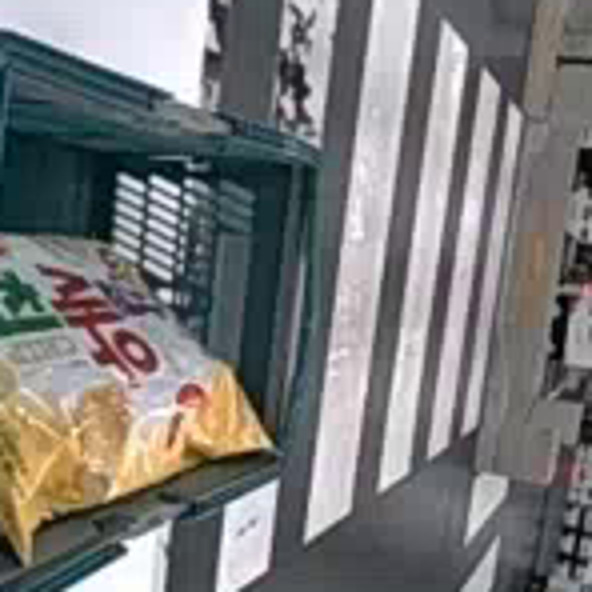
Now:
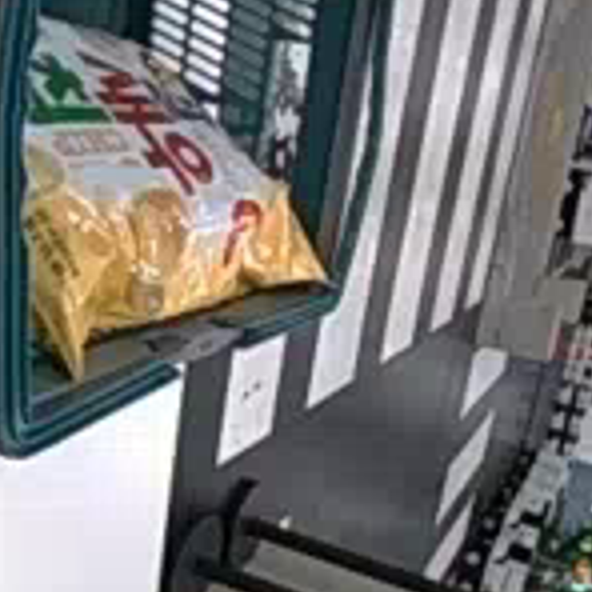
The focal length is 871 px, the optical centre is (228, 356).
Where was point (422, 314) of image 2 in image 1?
[417, 441]
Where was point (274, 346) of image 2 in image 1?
[268, 481]
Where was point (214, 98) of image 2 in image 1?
[167, 284]
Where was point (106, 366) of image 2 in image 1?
[55, 549]
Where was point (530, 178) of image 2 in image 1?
[517, 303]
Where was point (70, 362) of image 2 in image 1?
[19, 549]
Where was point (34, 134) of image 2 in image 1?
out of view
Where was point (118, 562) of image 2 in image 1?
out of view
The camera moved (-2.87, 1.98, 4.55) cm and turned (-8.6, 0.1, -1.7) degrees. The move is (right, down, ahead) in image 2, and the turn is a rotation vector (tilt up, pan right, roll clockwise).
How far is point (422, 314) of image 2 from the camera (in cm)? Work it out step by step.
In image 1: (417, 441)
Lens distortion: small
Without the rotation = (417, 441) rotated by (8.6, -0.1, 1.7) degrees = (414, 315)
Disparity in x = 414 - 422 = -8 px, too small to triangulate
Depth: about 473.7 cm
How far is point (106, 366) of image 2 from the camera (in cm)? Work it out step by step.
In image 1: (55, 549)
Lens distortion: small
Without the rotation = (55, 549) rotated by (8.6, -0.1, 1.7) degrees = (53, 410)
Disparity in x = 53 - 106 = -53 px
Pixels from centre = 53 - 228 = -175 px
Depth = (focal length * move right - pixels from centre * move ahead) / disparity = (871 * (-2.87) - (-175) * 4.55) / (-53) = (-2499.77 - (-796.25)) / (-53) = -1703.52 / (-53) = 32.1 cm
